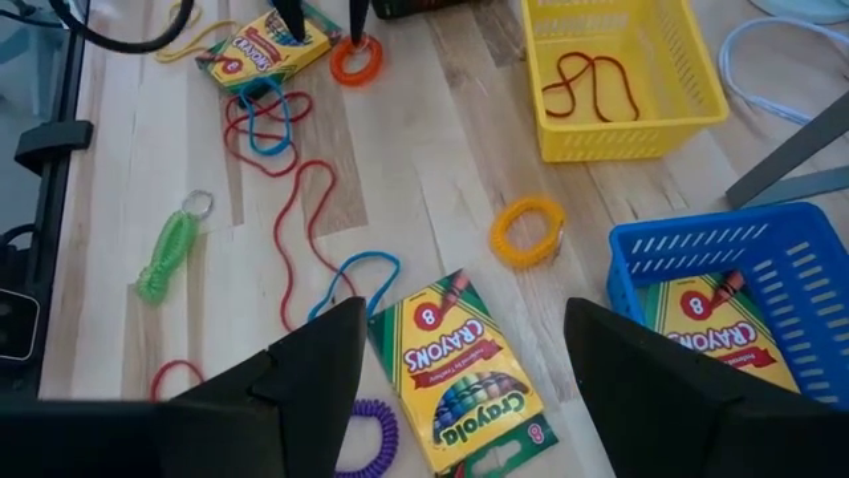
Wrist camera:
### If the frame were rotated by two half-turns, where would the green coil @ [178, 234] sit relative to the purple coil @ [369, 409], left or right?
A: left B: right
A: left

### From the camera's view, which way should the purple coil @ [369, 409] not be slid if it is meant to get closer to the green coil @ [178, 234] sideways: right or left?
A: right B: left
A: right

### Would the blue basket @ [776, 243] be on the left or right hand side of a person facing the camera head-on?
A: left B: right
A: left

